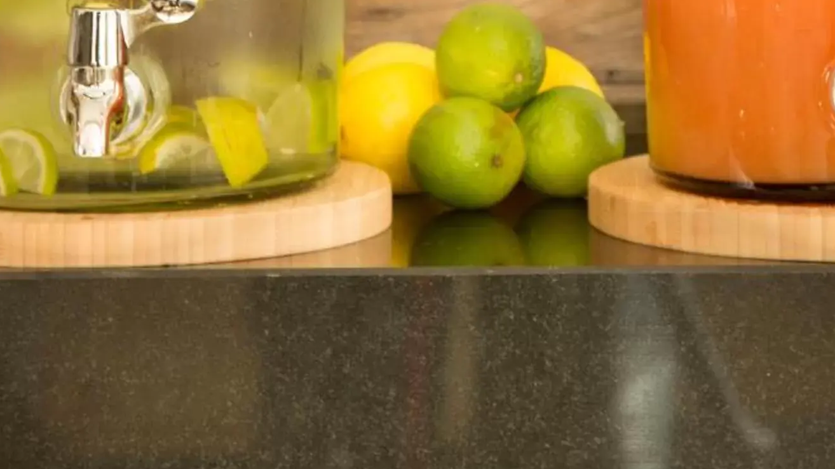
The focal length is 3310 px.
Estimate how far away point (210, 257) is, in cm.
145.2
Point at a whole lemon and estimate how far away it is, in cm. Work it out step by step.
Location: (385, 117)
Endpoints: (377, 168), (396, 63)
Apparent span = √((396 - 377)² + (168 - 63)²) = 107 px
Actual span ≈ 5.2 cm
Depth = focal length · actual span / apparent span = 3310 · 5.2 / 107 = 160.9 cm
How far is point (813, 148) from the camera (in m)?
1.471
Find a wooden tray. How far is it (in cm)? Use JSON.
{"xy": [116, 233], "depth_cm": 144.5}
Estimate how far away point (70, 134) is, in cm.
146.2
